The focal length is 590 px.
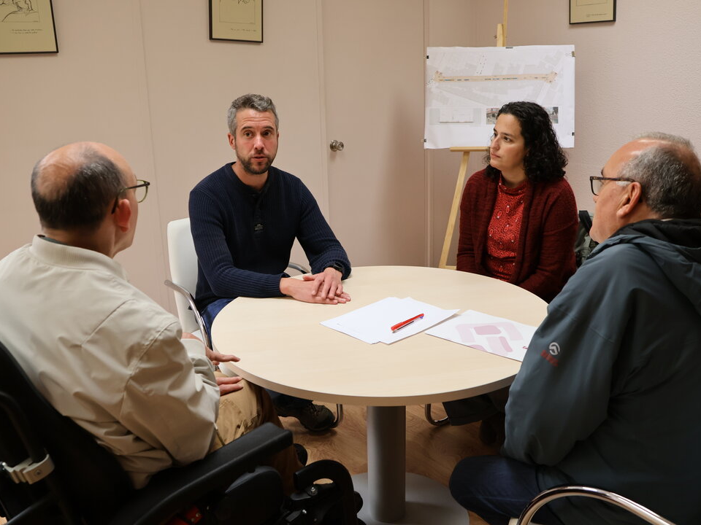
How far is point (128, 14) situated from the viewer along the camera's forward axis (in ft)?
9.92

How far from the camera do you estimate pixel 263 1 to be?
11.1 ft

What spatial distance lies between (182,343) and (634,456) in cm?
91

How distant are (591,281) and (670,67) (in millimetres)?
2618

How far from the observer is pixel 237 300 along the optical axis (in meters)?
2.07

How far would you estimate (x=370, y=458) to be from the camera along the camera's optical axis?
1.93 m

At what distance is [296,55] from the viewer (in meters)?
3.54

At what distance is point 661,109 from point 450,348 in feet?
8.08

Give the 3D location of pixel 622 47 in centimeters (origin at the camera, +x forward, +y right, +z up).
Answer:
(338, 156, 123)

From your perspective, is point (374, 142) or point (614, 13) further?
point (374, 142)

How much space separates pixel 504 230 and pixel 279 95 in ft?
5.59

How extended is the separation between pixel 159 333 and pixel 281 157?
104 inches

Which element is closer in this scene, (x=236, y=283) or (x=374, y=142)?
(x=236, y=283)

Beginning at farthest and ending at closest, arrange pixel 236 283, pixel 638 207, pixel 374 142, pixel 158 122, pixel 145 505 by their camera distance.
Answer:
pixel 374 142 → pixel 158 122 → pixel 236 283 → pixel 638 207 → pixel 145 505

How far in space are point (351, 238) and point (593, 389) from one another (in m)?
2.97

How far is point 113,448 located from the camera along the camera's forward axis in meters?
1.06

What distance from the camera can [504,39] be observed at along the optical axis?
345 centimetres

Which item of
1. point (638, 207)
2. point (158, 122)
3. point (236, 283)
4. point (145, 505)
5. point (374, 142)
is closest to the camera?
point (145, 505)

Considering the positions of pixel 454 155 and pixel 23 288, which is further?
pixel 454 155

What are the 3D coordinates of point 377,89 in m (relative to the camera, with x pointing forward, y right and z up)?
(3.94, 0.18, 1.15)

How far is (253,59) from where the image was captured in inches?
135

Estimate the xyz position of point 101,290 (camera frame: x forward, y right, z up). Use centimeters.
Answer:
(108, -45, -5)

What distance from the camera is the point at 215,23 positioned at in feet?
10.7
